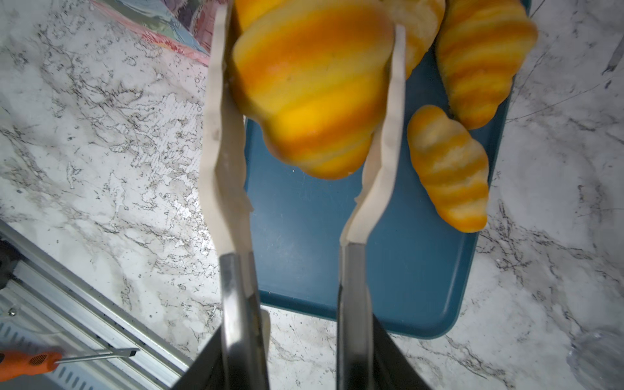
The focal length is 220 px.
point [160, 129] depth value - 10.3 inches
camera depth of the striped orange croissant seen at [314, 91] - 2.8 inches
point [393, 321] minus point [313, 104] depth - 7.2 inches
distance between point [379, 272] and the striped orange croissant seen at [314, 91] - 9.2 inches
closer: point [379, 75] or point [379, 272] - point [379, 75]
range to point [53, 254] - 11.1 inches
sensor-to-point [410, 197] distance - 9.7 inches
dist point [53, 254] to point [393, 321] - 17.1 inches
